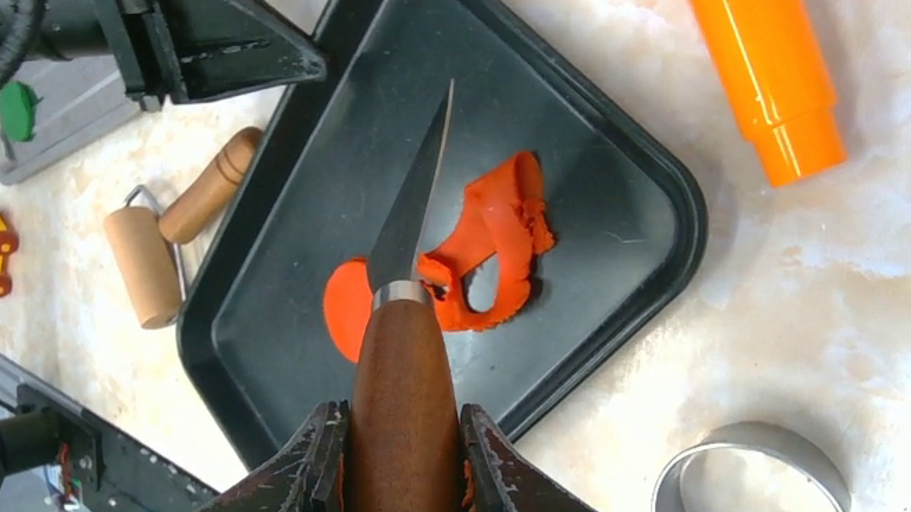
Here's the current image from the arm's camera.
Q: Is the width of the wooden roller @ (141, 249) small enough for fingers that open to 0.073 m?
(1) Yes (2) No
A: (1) Yes
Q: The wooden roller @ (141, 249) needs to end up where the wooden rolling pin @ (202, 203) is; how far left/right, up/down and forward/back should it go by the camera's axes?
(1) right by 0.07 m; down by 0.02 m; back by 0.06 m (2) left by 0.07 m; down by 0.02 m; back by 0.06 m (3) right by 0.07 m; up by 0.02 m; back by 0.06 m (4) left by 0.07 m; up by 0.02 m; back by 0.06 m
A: (3) right by 0.07 m; up by 0.02 m; back by 0.06 m
